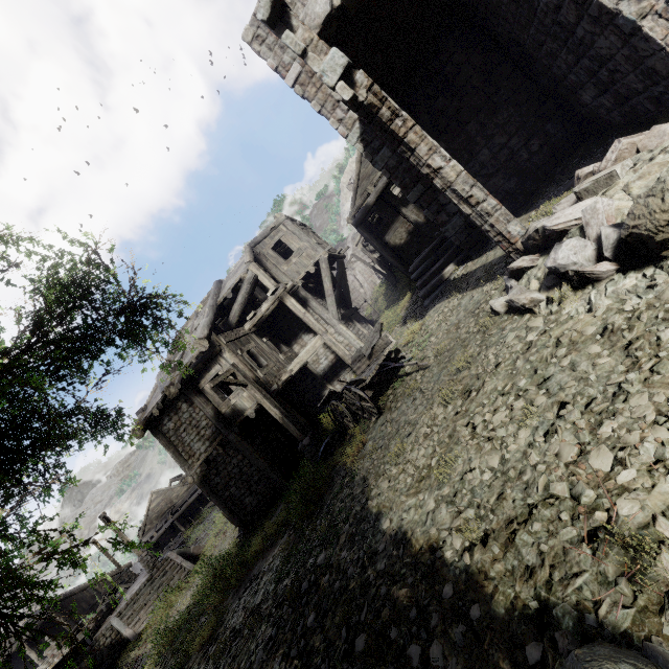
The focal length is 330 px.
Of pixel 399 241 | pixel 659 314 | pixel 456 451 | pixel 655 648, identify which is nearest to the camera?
pixel 655 648

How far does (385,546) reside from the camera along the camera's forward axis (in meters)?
4.52

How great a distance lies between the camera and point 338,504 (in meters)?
6.98

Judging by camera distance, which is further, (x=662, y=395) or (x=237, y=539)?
(x=237, y=539)

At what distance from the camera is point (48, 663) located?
1902 cm

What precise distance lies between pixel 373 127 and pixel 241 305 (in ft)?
33.0

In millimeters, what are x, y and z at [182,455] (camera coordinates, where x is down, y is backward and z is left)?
(4988, -13820, 6284)

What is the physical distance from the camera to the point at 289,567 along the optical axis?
6.93m

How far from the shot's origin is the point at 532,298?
528 centimetres

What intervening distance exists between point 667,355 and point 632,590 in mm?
1980

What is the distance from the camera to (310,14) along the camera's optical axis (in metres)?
5.74

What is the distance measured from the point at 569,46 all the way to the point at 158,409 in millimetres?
16046

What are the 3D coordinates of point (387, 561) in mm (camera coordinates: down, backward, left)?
(2905, -4273, -674)

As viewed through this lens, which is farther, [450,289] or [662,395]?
[450,289]

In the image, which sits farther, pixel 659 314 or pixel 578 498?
pixel 659 314

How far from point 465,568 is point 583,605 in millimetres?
1144

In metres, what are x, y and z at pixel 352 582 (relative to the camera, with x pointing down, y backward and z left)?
(3.42, -4.60, -0.25)

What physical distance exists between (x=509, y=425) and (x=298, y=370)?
483 inches

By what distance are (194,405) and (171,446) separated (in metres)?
2.18

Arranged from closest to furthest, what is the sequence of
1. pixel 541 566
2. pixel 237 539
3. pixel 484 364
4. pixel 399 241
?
pixel 541 566
pixel 484 364
pixel 237 539
pixel 399 241

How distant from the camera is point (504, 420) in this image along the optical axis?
164 inches

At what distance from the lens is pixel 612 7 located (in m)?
4.93

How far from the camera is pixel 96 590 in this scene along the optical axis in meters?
32.0
